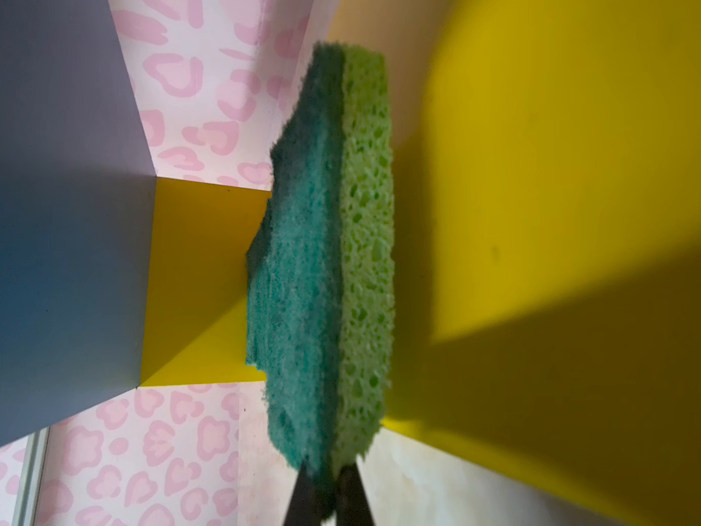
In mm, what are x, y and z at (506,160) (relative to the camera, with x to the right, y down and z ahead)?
(33, -21, 78)

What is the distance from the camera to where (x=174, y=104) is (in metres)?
0.42

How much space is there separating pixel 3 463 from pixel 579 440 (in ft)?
3.18

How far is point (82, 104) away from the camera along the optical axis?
14.8 cm

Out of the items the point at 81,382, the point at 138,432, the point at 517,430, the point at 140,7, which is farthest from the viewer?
the point at 138,432

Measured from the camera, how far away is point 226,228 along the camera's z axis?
364 mm

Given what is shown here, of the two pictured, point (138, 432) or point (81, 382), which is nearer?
point (81, 382)

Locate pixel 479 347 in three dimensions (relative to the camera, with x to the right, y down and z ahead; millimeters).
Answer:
(30, 19, 81)

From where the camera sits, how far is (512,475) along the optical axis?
2.80 inches

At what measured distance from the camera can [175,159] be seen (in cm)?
50.3

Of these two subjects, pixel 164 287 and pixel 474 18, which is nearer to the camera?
pixel 474 18

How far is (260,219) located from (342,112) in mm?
312

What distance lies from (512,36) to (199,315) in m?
0.33

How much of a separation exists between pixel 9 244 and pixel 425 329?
0.13 meters

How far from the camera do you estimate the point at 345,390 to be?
74mm

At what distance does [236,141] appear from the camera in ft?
1.58

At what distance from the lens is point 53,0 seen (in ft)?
0.40

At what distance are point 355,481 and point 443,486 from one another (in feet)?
0.14

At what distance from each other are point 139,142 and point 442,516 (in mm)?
302

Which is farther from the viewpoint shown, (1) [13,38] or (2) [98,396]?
(2) [98,396]

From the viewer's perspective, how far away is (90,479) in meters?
0.65

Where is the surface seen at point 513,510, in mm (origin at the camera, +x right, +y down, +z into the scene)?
(39, 56, 83)

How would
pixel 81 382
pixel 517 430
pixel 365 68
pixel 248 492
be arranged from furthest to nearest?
pixel 248 492 → pixel 81 382 → pixel 365 68 → pixel 517 430
